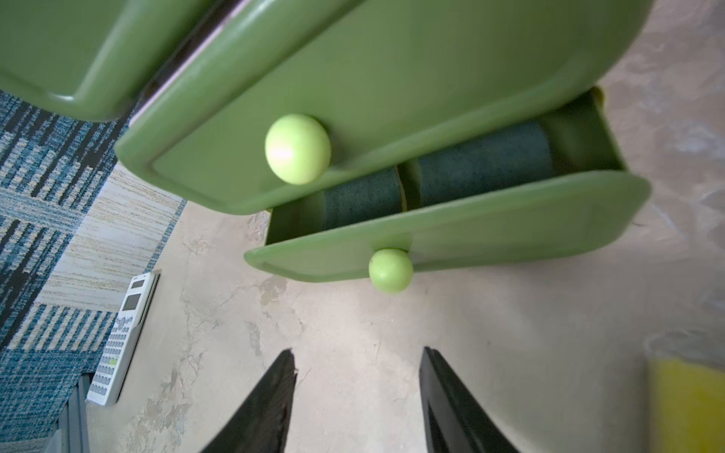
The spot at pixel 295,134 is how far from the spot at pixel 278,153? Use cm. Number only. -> 0.9
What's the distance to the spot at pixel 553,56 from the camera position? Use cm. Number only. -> 7.3
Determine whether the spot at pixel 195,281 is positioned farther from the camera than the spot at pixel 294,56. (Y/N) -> Y
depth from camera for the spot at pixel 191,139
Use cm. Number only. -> 11.1
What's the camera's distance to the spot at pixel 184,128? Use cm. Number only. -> 10.5
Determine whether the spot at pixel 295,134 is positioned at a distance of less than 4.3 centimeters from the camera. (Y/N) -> N
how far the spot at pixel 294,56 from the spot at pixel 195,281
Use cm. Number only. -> 35.9
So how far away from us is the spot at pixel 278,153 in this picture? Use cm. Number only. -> 9.4
